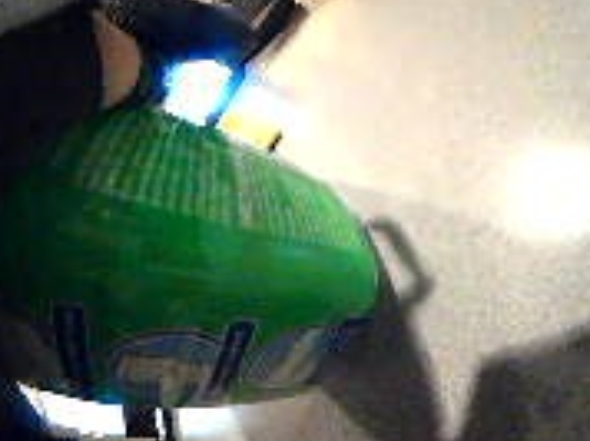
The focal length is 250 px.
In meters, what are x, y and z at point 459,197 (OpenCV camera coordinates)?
(0.050, -0.007, 0.066)

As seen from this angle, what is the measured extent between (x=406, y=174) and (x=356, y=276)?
1.65 inches

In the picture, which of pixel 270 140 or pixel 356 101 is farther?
pixel 270 140

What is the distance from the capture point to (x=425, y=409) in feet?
0.19

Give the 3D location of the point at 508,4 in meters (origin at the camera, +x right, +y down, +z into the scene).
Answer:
(0.088, -0.097, 0.058)

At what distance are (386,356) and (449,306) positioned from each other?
0.03m

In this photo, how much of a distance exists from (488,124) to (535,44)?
4.1cm

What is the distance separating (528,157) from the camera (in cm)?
5.0

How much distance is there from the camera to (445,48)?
82 millimetres

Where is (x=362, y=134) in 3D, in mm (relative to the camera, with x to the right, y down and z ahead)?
(31, -41, 110)

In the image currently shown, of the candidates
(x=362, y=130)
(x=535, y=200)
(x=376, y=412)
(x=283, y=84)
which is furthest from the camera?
(x=283, y=84)

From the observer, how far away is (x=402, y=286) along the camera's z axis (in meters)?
0.08

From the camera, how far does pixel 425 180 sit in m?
0.08

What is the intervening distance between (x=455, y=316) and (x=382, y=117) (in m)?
0.09

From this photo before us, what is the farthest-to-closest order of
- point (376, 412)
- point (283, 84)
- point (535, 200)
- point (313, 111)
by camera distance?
point (283, 84) → point (313, 111) → point (376, 412) → point (535, 200)

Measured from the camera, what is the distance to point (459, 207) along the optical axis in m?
0.07

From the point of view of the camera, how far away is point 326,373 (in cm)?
9.3

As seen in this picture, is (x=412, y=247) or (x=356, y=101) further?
(x=356, y=101)

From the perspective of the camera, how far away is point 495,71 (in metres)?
0.06

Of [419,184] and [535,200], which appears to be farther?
[419,184]

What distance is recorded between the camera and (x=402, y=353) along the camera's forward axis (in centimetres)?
7.0

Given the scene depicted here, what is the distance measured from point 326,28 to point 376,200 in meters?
0.19

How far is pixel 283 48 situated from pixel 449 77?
23.7cm
